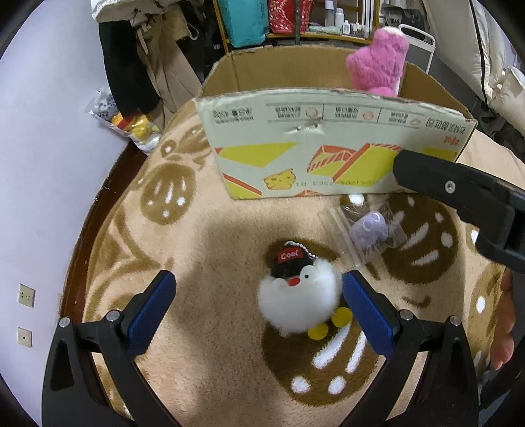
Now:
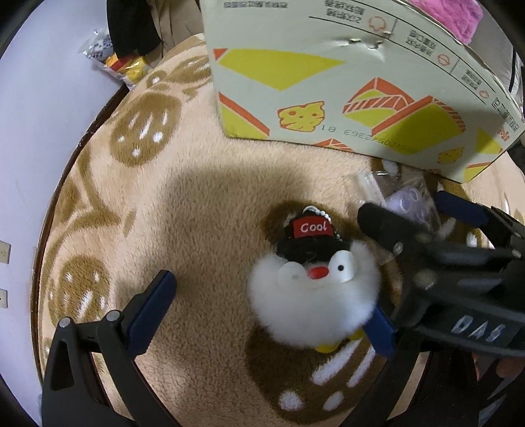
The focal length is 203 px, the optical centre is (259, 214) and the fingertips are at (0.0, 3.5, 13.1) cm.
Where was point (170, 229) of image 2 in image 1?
[202, 268]
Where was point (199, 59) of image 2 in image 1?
[200, 129]
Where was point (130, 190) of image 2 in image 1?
[165, 242]
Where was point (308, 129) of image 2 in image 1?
[287, 187]
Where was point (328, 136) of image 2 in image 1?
[302, 188]
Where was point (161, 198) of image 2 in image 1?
[192, 247]
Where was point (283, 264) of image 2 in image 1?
[273, 280]
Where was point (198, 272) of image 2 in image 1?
[224, 294]
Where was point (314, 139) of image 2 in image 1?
[293, 192]
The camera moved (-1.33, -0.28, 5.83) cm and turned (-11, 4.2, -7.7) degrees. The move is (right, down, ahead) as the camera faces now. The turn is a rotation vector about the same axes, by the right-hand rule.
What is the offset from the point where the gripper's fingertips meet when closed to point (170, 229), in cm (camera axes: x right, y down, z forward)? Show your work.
Same point in image 1: (202, 268)
Lens distortion: too large to triangulate
Depth by eye ≈ 12.1 cm
Right of the camera ≈ -5.7 cm
Down from the camera ≈ 1.0 cm
Offset = (right, down, depth) − fingertips = (-5.7, 1.0, 12.1) − (0.0, 3.5, 13.1) = (-5.7, -2.5, -1.0) cm
Between the fingers? no
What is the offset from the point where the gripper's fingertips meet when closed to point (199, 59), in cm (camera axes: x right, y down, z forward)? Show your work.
Same point in image 1: (200, 129)
Lens distortion: too large to triangulate
Depth by eye ≈ 19.9 cm
Right of the camera ≈ -7.9 cm
Down from the camera ≈ -20.2 cm
Offset = (right, down, depth) − fingertips = (-7.9, -20.2, 19.9) − (0.0, 3.5, 13.1) = (-7.9, -23.7, 6.8) cm
Between the fingers? no
